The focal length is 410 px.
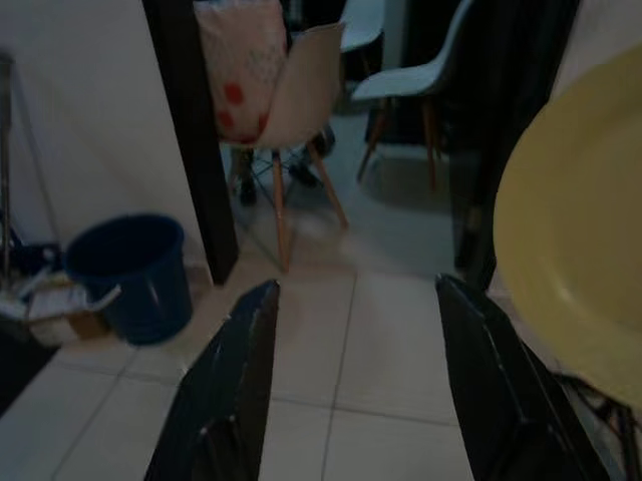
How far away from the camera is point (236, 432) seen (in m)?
0.07

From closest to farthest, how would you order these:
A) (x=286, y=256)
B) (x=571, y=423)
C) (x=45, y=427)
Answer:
(x=571, y=423) → (x=45, y=427) → (x=286, y=256)

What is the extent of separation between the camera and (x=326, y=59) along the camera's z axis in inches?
43.09

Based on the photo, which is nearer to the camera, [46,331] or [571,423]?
[571,423]

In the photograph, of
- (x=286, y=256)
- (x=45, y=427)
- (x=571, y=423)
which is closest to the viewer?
(x=571, y=423)

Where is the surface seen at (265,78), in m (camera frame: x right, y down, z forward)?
(-0.150, -0.406, 1.029)

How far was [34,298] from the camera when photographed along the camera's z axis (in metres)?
1.06

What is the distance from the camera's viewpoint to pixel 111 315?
3.310 feet

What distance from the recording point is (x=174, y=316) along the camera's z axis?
3.546ft

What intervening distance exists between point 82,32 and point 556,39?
3.235ft

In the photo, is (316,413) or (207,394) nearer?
(207,394)

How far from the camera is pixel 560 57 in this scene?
0.81m

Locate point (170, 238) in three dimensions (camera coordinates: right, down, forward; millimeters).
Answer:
(-421, -2, 1112)

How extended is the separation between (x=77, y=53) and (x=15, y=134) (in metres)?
0.32

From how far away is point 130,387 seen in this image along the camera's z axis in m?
0.97

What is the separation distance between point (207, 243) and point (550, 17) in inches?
38.64

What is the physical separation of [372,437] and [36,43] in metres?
1.14

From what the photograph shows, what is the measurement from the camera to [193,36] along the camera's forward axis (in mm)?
970

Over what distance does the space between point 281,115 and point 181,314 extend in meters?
0.60

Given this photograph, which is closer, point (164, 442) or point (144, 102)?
point (164, 442)

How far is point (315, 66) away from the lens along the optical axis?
1068 millimetres

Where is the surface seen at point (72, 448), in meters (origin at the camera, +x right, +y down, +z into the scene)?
(-0.541, 0.448, 0.874)

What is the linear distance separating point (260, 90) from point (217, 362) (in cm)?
106.0
